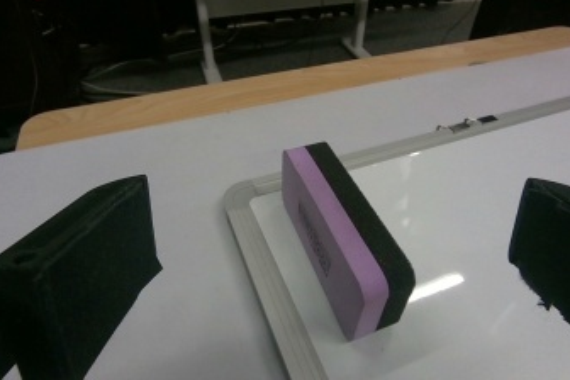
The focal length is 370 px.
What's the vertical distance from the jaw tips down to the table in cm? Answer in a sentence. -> The drop is 11.8 centimetres.
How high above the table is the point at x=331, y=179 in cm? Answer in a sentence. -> It's 5.9 centimetres up.
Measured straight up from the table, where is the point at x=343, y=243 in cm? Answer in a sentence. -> Its height is 5.9 centimetres.
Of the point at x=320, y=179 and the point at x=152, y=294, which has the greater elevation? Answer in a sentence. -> The point at x=320, y=179 is higher.
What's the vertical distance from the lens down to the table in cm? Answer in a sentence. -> The camera is at 20.1 centimetres.
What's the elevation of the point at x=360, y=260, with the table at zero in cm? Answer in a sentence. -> It's 5.9 centimetres up.
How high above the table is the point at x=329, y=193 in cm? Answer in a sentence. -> It's 5.9 centimetres up.
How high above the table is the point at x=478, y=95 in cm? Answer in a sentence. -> Its height is 0.0 centimetres.
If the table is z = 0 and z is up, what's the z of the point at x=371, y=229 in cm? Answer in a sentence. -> Its height is 6.0 centimetres.
